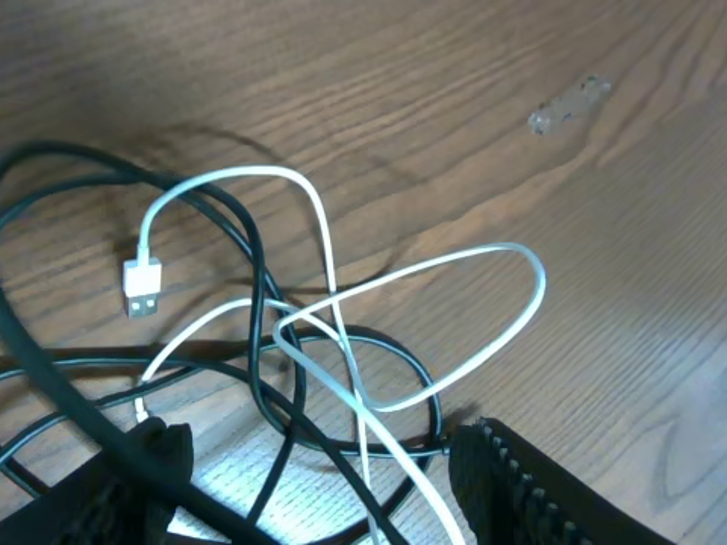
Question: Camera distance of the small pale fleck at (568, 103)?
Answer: Approx. 328 mm.

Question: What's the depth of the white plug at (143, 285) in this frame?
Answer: Approx. 197 mm.

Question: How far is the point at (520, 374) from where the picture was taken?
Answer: Approx. 294 mm.

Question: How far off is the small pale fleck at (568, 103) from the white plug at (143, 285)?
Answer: Approx. 283 mm.

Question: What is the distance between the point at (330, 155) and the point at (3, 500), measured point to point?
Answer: Approx. 203 mm.

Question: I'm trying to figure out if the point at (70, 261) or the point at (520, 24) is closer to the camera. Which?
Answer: The point at (70, 261).

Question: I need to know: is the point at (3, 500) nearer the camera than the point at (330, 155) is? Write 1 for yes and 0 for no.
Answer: 1

